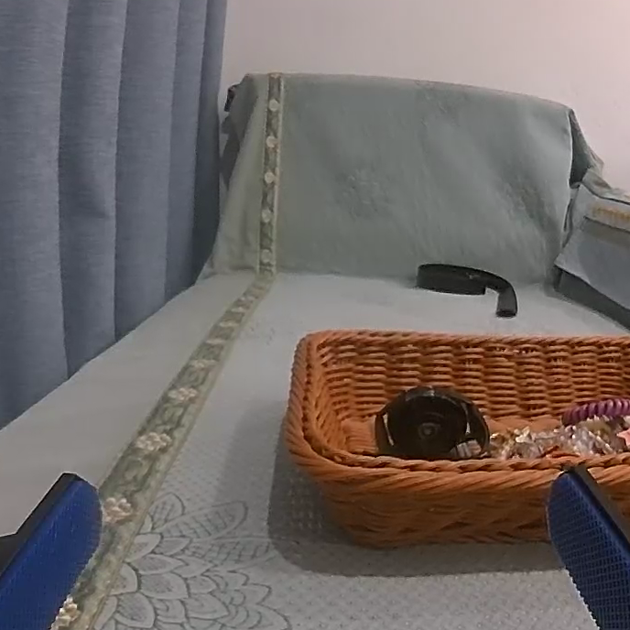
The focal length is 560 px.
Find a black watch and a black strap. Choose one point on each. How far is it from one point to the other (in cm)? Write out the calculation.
Black watch: at (425, 428), depth: about 30.1 cm
Black strap: at (464, 279), depth: about 105.8 cm
Difference across the image: about 25.2 cm
Depth difference = 105.8 - 30.1 = 75.7 cm
Total distance = sqrt(difference across the image^2 + depth difference^2) = sqrt(25.2^2 + 75.7^2) = 79.8 cm
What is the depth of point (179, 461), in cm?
34.0
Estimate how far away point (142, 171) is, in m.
0.802
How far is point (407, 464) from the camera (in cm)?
22.3
